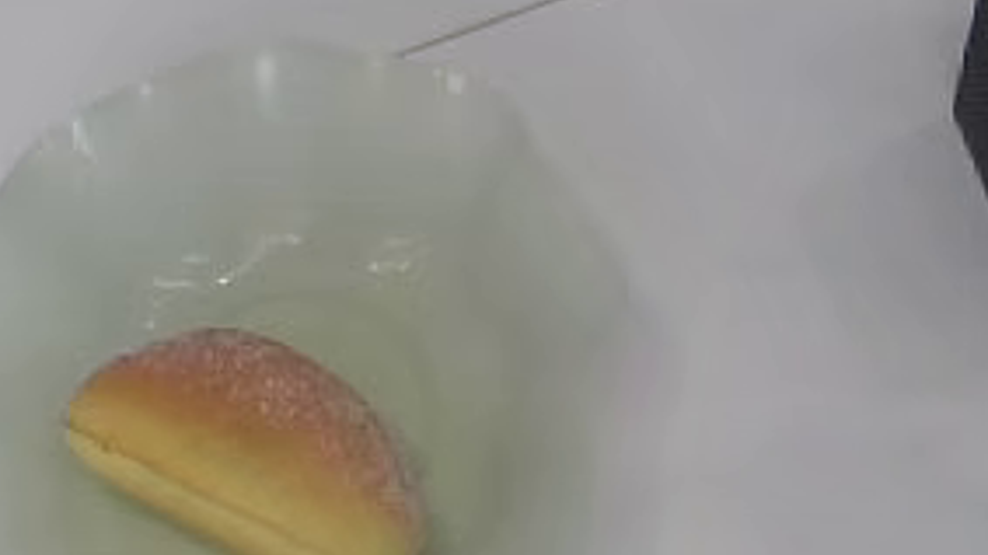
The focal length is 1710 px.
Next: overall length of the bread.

About 11 centimeters.

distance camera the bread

About 49 centimeters.

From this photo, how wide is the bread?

About 6 centimeters.

